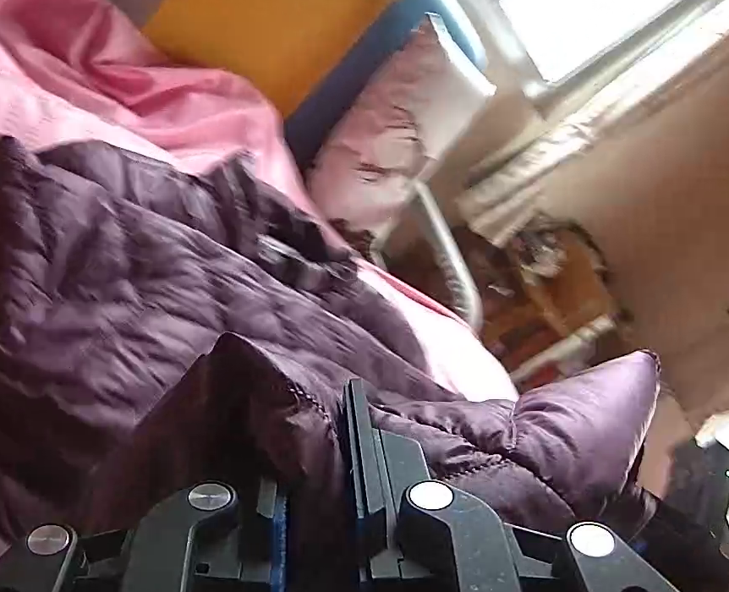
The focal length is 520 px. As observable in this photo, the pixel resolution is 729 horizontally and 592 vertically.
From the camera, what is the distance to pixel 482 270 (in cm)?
216.6

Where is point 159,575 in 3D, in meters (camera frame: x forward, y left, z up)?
(0.060, 0.027, -0.039)

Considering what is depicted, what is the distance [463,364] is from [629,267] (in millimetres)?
2626

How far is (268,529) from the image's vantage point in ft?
0.255

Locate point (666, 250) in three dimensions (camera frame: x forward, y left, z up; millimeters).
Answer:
(2848, -1881, 255)

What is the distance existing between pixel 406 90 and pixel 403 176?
205 millimetres

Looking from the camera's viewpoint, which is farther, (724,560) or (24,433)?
(724,560)

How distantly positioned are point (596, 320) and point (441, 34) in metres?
1.737

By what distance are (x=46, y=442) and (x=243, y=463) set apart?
4.95 inches

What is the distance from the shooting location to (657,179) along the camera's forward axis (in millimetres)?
2306

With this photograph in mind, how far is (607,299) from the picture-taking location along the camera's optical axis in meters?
2.282

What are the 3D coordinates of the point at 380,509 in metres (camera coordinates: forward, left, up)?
(0.083, -0.003, -0.036)

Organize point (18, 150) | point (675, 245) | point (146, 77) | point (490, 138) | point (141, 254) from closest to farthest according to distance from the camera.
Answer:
point (18, 150)
point (141, 254)
point (146, 77)
point (490, 138)
point (675, 245)

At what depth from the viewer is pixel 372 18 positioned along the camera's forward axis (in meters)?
0.978

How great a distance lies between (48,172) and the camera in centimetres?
21.6

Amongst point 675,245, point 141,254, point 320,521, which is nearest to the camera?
point 320,521

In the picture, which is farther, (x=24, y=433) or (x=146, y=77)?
(x=146, y=77)

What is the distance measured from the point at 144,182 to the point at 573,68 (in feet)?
6.166

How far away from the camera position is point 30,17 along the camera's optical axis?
59.3 centimetres

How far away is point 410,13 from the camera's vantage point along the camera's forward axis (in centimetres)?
98.9

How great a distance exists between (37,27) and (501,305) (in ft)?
6.251

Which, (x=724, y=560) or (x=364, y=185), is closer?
(x=724, y=560)

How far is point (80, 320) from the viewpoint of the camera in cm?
19.8
